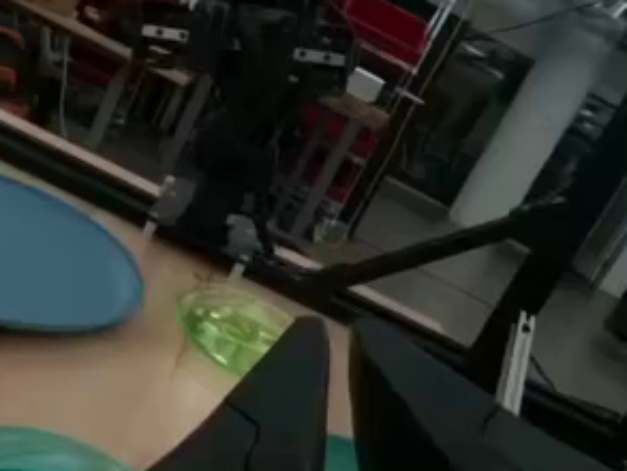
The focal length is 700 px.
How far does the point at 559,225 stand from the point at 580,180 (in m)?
0.054

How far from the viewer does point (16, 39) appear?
2.910 meters

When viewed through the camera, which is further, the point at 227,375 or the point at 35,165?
the point at 35,165

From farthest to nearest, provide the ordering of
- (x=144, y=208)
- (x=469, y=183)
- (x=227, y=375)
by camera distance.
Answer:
1. (x=469, y=183)
2. (x=144, y=208)
3. (x=227, y=375)

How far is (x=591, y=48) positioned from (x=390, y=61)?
152.0 centimetres

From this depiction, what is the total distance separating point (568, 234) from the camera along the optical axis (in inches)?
30.91

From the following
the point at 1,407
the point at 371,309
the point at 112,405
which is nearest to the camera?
the point at 1,407

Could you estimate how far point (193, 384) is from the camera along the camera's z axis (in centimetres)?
52.3

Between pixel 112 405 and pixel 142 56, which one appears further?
pixel 142 56

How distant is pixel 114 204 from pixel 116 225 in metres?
0.043

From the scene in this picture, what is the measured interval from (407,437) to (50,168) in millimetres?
761

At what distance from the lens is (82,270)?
1.937ft

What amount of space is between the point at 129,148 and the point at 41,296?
3.034m

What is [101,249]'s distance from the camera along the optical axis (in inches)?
25.04

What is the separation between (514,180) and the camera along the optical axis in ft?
16.109

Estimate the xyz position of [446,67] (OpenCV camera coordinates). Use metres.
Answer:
(0.906, -1.155, 4.813)

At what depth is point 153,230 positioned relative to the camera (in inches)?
30.46

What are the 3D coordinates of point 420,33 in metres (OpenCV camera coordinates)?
(0.643, -1.226, 4.234)

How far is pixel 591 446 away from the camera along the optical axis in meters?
0.867

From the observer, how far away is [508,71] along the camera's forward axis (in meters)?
4.830

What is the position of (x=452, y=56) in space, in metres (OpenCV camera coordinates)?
(0.946, -1.223, 4.793)

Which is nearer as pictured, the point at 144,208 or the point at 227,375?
the point at 227,375

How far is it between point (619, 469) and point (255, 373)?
0.920 m
